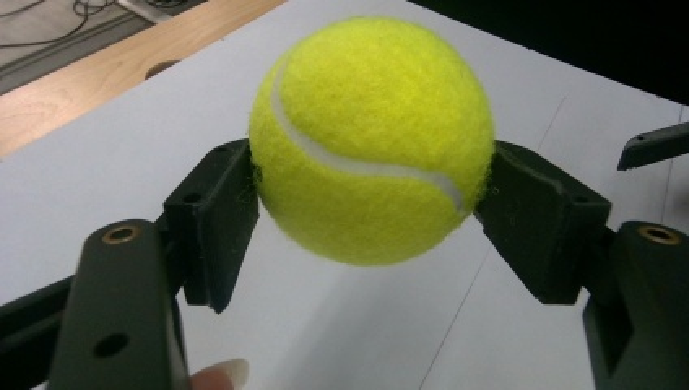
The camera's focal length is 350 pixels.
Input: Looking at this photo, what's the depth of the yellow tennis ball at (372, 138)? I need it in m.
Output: It's 0.065 m away.
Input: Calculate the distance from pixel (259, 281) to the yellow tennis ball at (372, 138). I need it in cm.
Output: Around 15.5 cm.
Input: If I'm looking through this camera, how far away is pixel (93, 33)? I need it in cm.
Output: Around 149.6 cm.
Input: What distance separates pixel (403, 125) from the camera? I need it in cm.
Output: Roughly 6.4 cm.
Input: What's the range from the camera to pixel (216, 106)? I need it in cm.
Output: Looks like 28.0 cm.
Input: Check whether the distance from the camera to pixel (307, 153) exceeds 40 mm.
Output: yes
